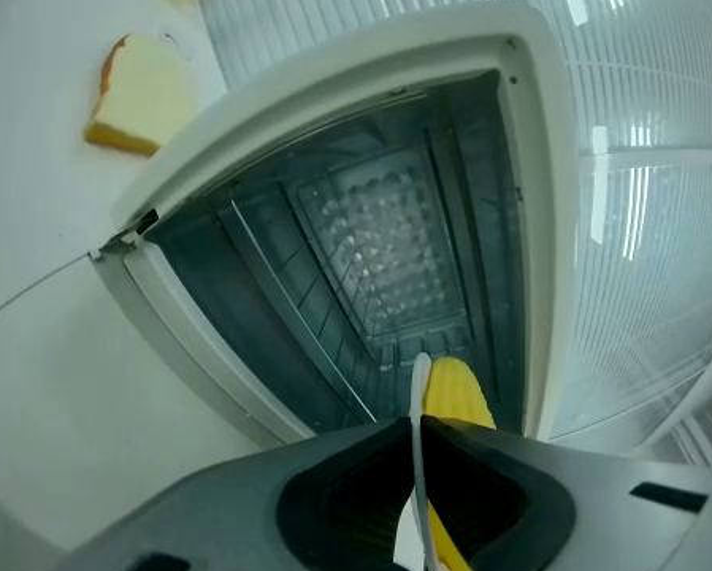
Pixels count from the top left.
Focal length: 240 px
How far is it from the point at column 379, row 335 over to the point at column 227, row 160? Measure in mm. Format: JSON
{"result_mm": 368}

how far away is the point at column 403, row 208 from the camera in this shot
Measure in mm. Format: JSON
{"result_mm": 312}

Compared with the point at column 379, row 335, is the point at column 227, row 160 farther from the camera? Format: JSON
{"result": false}

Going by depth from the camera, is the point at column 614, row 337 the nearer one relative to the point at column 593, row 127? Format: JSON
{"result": false}

